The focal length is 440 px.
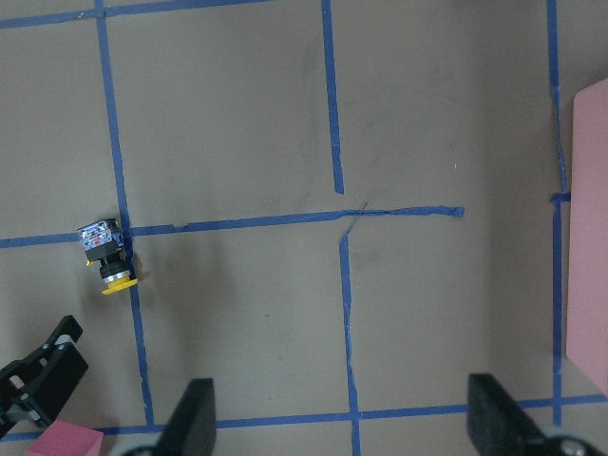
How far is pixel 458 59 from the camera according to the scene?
46.5 centimetres

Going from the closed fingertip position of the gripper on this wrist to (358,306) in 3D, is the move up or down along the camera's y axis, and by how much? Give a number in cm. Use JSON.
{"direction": "down", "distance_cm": 2.9}

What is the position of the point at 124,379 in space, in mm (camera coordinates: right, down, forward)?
(-210, 175, 514)

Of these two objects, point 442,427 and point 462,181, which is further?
point 442,427

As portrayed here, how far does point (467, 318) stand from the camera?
497mm

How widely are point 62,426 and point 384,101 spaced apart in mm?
524

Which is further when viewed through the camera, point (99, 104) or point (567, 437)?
point (567, 437)

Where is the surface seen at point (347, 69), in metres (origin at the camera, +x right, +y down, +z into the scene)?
(0.045, -0.169, 0.468)

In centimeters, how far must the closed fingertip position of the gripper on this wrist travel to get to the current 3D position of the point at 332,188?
33.9

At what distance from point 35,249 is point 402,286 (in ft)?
1.364

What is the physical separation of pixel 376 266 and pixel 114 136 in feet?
1.054

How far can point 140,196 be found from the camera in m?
0.488

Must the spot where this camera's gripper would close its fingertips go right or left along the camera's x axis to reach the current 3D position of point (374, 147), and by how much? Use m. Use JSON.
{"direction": "right", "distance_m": 0.063}

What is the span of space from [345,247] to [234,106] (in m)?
0.195

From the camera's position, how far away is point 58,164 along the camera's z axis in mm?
486

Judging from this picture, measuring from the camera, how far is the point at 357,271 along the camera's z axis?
0.493m

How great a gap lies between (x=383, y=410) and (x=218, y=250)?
0.872ft

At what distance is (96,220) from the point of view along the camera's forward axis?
0.493 m

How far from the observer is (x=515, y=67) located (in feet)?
1.524

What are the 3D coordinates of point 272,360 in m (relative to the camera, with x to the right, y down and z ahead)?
(-0.038, 0.151, 0.507)

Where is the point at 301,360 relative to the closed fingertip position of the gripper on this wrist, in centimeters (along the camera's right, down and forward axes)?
(-1.6, 9.3, 34.6)

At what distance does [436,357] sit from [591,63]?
1.174 ft

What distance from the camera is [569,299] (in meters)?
0.488

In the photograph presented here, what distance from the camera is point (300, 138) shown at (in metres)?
0.477
